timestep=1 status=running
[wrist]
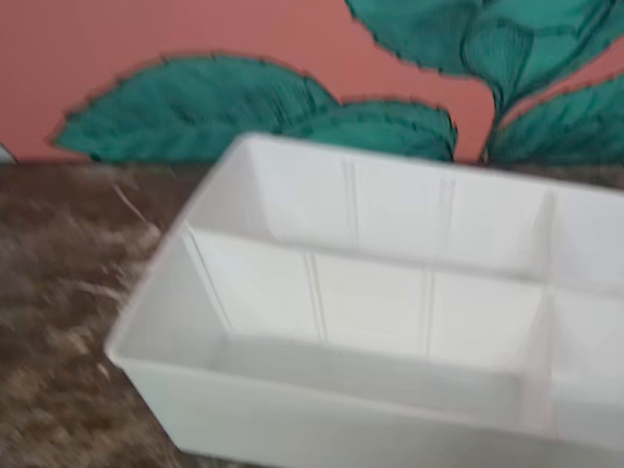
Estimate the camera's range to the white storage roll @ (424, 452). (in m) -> 0.216 metres
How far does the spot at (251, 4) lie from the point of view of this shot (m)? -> 0.424 metres
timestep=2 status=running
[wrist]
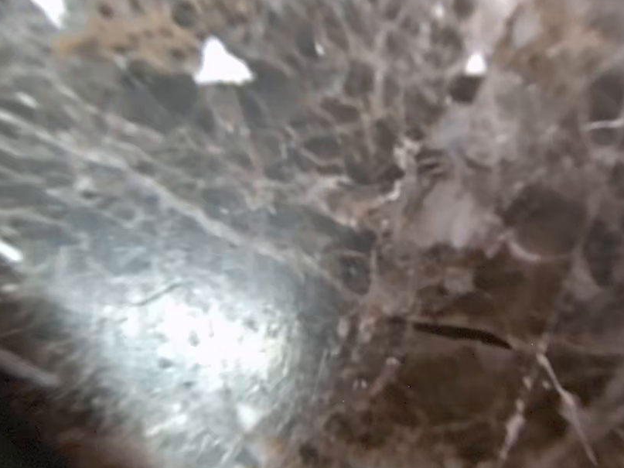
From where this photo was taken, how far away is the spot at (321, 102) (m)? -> 0.085 metres
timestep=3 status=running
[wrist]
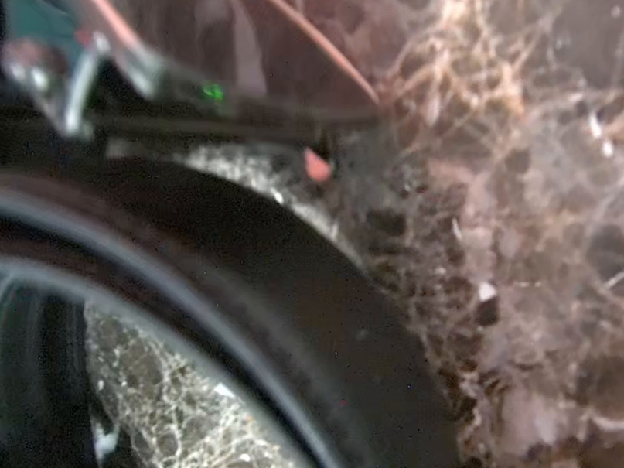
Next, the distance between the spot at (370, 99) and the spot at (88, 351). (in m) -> 0.103 metres
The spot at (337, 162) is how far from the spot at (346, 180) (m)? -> 0.003 metres
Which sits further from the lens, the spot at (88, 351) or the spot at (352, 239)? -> the spot at (88, 351)
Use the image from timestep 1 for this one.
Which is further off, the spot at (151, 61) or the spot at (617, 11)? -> the spot at (151, 61)
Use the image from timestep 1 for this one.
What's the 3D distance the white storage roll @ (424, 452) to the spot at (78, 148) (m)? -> 0.408 metres
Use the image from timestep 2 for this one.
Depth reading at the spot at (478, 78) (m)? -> 0.077 metres
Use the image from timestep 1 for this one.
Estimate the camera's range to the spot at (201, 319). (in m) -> 0.298 metres
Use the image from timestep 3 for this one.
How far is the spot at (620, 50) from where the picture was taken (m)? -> 0.066 metres
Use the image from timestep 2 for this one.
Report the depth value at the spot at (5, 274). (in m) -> 0.107 metres
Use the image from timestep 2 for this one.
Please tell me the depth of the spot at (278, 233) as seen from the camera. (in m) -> 0.091 metres
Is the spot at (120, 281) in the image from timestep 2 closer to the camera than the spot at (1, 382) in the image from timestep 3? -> yes
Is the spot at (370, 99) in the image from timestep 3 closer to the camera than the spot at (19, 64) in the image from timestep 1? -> yes
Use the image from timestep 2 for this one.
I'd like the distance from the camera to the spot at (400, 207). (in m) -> 0.084 metres
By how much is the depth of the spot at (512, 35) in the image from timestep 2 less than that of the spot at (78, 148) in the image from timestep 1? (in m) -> 0.437 metres
